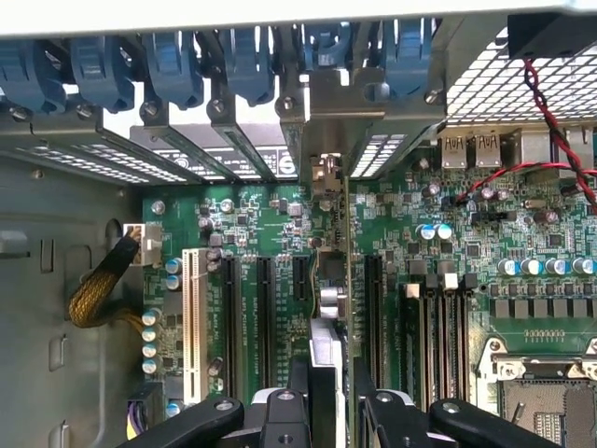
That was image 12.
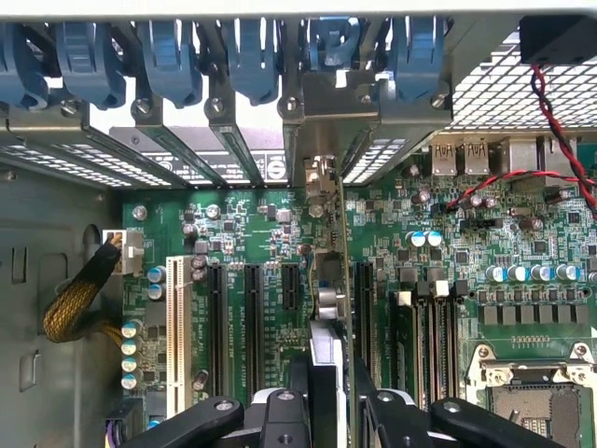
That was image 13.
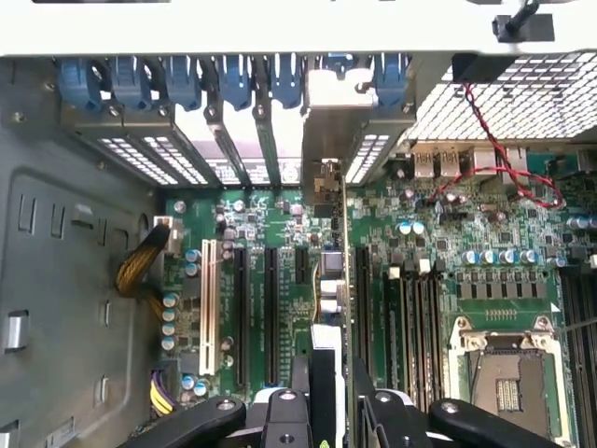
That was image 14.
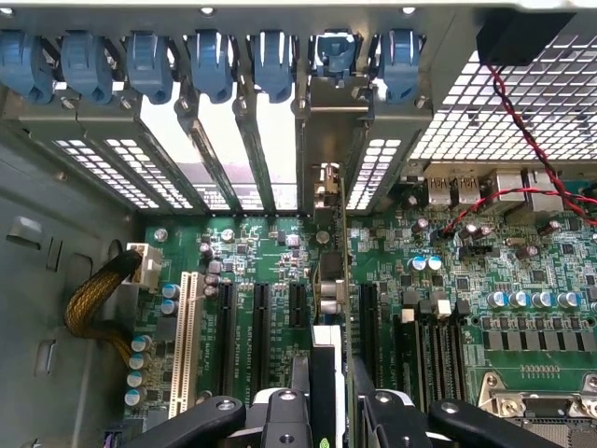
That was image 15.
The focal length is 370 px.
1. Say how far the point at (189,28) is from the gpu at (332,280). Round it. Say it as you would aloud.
ten centimetres
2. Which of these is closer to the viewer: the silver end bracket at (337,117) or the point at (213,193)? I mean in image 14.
the silver end bracket at (337,117)
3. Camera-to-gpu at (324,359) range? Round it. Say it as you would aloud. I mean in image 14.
thirteen centimetres
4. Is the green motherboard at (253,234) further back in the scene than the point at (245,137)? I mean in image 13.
yes
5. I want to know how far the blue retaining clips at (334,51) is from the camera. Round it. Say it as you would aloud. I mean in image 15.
twelve centimetres
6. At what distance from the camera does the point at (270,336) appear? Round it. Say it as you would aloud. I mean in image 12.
twenty-one centimetres
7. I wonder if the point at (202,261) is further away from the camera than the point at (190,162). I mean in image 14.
yes
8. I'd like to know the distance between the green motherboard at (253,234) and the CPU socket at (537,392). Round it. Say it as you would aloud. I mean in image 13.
eighteen centimetres
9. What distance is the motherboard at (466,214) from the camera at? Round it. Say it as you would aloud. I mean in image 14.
twenty-five centimetres
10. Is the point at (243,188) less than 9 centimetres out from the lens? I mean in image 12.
no
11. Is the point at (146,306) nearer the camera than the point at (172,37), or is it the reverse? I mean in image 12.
the point at (172,37)
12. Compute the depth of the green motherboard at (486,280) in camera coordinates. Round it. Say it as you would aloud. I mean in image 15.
twenty-two centimetres
